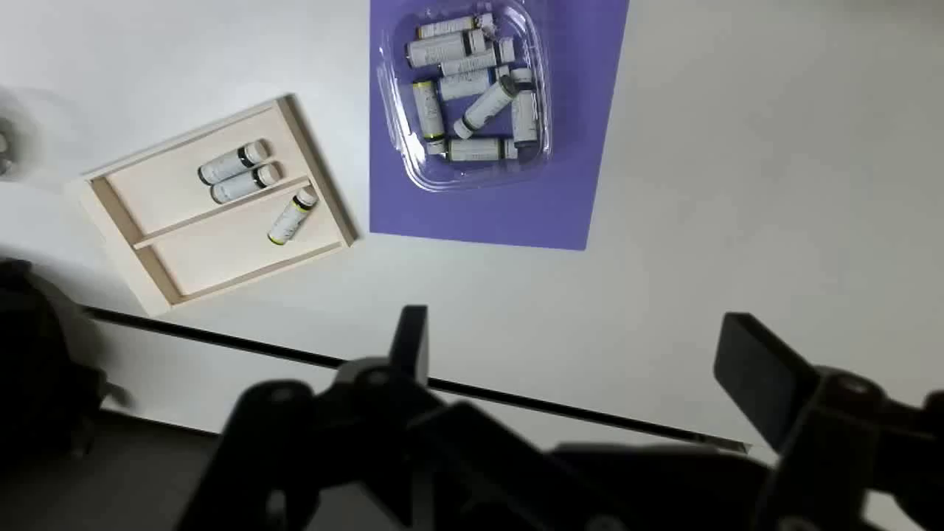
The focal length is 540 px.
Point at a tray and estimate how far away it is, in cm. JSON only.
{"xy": [214, 255], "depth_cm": 66.9}
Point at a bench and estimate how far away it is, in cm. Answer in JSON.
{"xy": [700, 222], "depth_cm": 62.6}
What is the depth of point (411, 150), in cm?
60.2
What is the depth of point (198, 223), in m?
0.65
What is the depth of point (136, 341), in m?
0.73
